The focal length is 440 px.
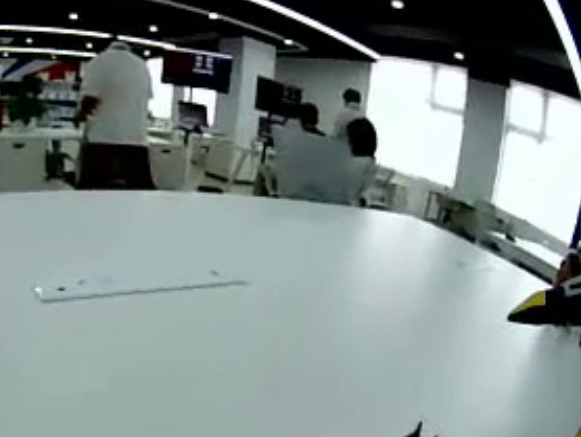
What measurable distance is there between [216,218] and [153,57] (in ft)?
20.223

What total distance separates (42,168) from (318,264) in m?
2.883

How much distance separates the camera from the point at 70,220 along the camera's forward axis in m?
0.716

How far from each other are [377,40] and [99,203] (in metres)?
6.116

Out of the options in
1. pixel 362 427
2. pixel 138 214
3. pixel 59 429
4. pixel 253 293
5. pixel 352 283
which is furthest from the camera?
pixel 138 214

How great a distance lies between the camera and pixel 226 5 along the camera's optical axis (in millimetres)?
5426

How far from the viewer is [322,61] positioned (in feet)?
23.645

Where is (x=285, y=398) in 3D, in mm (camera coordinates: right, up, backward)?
(1, -150, -357)

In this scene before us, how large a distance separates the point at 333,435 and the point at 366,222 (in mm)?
1022

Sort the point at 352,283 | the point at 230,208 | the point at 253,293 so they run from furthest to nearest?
1. the point at 230,208
2. the point at 352,283
3. the point at 253,293

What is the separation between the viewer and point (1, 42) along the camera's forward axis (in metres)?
5.051

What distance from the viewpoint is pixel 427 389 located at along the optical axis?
440mm

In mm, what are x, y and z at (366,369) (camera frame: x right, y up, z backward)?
(87, -150, -448)

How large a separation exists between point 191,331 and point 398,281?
482 millimetres

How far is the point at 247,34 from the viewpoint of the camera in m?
6.726

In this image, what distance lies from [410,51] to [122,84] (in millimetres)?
4870

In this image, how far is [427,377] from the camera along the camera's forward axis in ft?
1.529

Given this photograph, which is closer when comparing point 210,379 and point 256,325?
point 210,379

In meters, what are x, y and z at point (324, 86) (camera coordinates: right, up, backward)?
(0.695, 2.160, -7.175)

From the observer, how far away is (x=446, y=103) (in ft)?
19.513

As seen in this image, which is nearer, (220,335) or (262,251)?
(220,335)

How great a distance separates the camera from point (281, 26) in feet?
20.028
